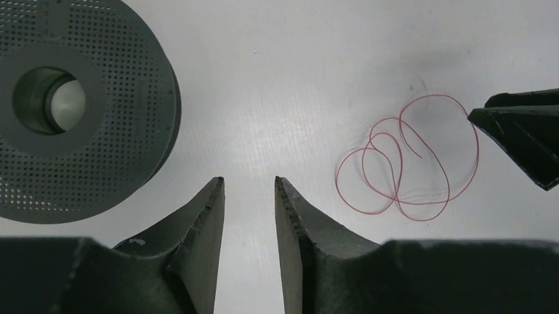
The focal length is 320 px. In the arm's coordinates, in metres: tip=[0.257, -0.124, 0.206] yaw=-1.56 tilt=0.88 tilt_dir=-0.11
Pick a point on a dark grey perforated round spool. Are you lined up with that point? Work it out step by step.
Dark grey perforated round spool: at (52, 98)
Spot straight below the gripper: (225, 162)
Offset right in the picture ≈ -0.175 m
Offset up in the picture ≈ 0.066 m
Picture right, in the arm's axes = (cos(yaw), sin(yaw)) = (cos(-1.56), sin(-1.56)) = (0.011, -1.000)
Picture up, in the arm's axes = (-sin(yaw), cos(yaw)) = (1.000, 0.011)
Move = offset right · picture right + offset up · picture up = -0.175 · (0.011, -1.000) + 0.066 · (1.000, 0.011) = (0.064, 0.176) m
New position = tip + move = (0.257, -0.124) + (0.064, 0.176) = (0.321, 0.052) m
Distance to move = √(0.064² + 0.176²) = 0.187 m
Lined up (within 0.02 m)? 0.187 ≥ 0.02, so no
